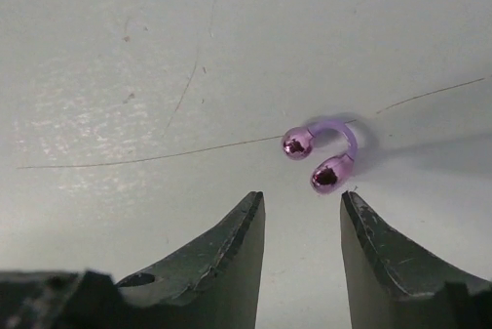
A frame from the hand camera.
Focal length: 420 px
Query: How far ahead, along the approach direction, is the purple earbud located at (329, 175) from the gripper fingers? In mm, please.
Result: The purple earbud located at (329, 175) is 16 mm ahead.
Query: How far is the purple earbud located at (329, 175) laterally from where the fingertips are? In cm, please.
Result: For the purple earbud located at (329, 175): 1.1 cm to the right.
